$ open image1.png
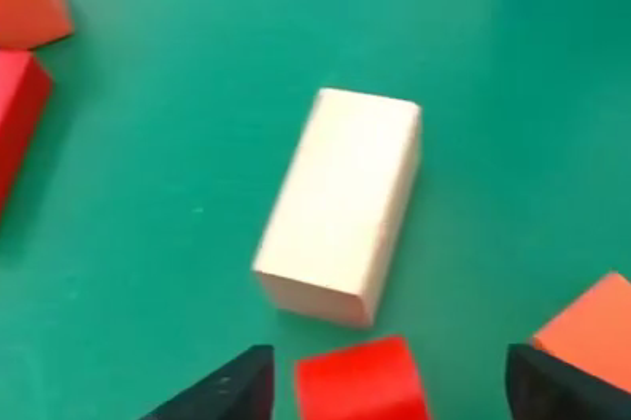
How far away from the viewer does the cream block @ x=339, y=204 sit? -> From the viewpoint of this photo, the cream block @ x=339, y=204 is 13.6 centimetres away.
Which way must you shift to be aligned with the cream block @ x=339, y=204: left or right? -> The lateral correction needed for the cream block @ x=339, y=204 is to the left.
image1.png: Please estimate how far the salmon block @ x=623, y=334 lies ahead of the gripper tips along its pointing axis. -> The axial distance from the jaws to the salmon block @ x=623, y=334 is 2.3 centimetres.
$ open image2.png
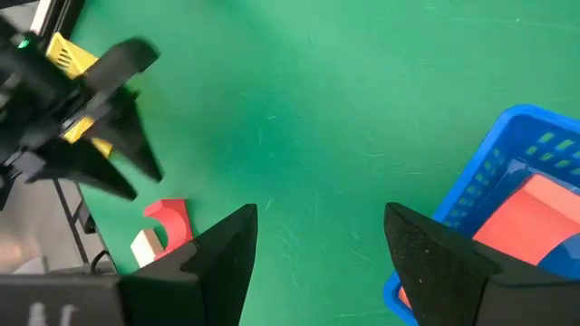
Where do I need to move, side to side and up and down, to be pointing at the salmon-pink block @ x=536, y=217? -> In the wrist camera view, aligning the jaws with the salmon-pink block @ x=536, y=217 takes a move of 10.7 centimetres to the right and 1.7 centimetres down.
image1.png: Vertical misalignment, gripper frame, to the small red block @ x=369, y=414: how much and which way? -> In the eye-in-hand camera, the up/down gap between the gripper's aim and the small red block @ x=369, y=414 is 1.5 centimetres down.
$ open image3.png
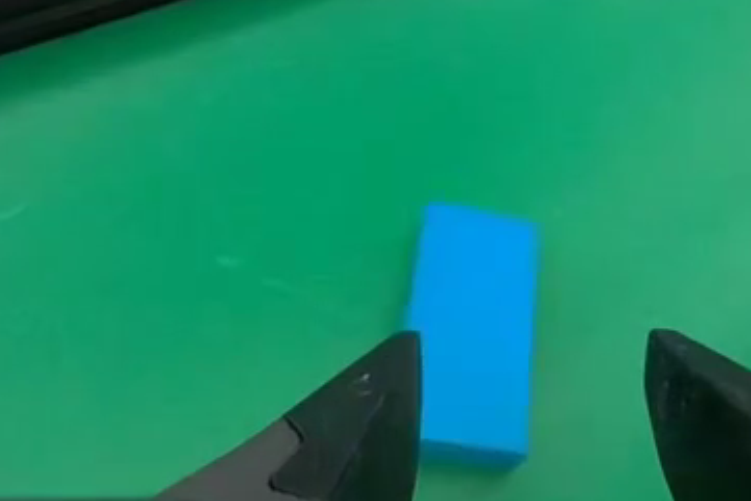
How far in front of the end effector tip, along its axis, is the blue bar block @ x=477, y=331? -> The approach-axis offset between the TCP and the blue bar block @ x=477, y=331 is 4.1 centimetres.
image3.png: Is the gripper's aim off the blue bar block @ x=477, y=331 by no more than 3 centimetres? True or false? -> true
